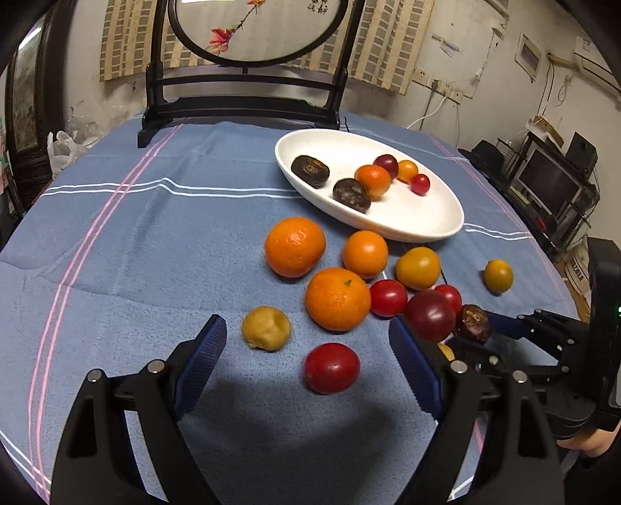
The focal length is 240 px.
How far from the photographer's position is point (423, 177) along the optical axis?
0.303 m

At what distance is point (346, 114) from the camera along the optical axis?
567 mm

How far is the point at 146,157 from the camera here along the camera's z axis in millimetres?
266

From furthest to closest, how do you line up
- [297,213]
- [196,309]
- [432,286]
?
[297,213], [432,286], [196,309]

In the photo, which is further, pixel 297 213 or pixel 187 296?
pixel 297 213

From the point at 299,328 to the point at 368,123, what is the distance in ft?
1.927

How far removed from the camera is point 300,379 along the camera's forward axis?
13.1cm

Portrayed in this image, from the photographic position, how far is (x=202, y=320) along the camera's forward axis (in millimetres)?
142

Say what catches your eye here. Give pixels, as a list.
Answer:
- small pale yellow fruit (446, 351)

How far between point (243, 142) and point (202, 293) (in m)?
0.274

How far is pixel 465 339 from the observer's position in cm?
15.4

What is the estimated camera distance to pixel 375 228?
0.200 metres

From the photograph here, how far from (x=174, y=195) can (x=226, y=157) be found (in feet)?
0.347

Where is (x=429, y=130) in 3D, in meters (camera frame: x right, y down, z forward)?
(0.673, -0.686, 1.054)

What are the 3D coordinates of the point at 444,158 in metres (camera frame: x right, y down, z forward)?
(0.362, -0.257, 0.517)

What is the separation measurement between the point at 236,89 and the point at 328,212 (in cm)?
101.6

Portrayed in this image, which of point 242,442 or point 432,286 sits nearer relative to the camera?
point 242,442

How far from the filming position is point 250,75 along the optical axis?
315 mm
